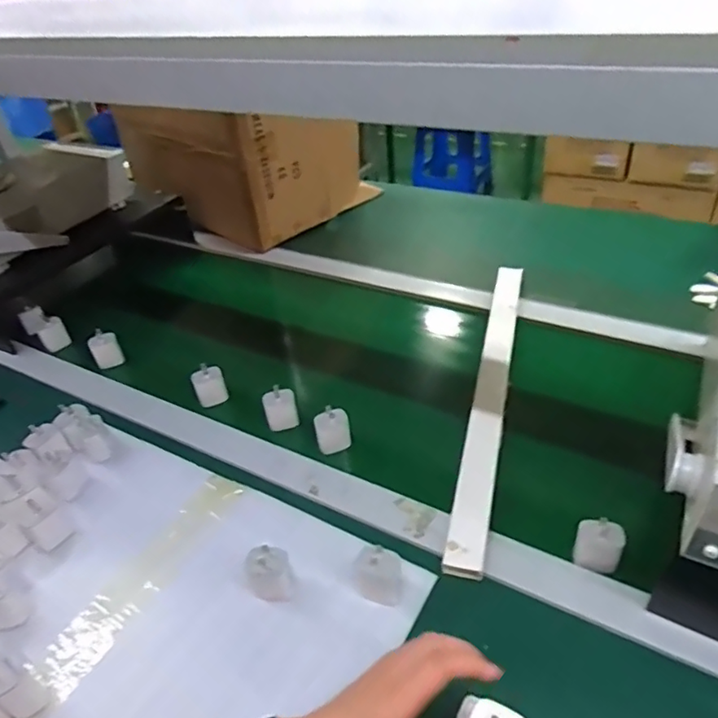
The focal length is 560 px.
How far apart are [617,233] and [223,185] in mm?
847

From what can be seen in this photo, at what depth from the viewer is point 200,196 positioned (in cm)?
117.1

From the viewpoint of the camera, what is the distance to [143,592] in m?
0.58

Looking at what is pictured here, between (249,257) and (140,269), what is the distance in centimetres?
21.7

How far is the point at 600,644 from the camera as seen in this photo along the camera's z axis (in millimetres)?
510

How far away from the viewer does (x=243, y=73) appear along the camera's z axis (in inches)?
28.00

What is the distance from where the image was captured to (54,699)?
0.50 meters

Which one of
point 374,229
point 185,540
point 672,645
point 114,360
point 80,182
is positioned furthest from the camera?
point 374,229

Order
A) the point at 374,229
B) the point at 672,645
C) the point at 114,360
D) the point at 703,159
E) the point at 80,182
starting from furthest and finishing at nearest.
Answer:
the point at 703,159 > the point at 374,229 > the point at 80,182 > the point at 114,360 > the point at 672,645

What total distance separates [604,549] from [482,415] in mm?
212

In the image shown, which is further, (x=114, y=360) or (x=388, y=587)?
(x=114, y=360)

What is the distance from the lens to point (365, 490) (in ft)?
2.17

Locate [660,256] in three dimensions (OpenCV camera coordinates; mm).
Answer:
(638, -216, 1195)

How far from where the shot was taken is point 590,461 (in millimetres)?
771

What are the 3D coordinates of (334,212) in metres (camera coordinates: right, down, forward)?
(-0.055, -0.323, 1.248)

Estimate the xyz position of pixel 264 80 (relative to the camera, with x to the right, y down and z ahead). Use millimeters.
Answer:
(-125, -367, 744)

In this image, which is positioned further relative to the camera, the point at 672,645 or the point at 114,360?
the point at 114,360

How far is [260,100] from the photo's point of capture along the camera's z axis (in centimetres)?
78.2

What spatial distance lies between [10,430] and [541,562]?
0.74 metres

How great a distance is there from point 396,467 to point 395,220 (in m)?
0.57

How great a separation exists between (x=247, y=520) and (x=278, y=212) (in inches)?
27.38

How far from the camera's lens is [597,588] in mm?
546
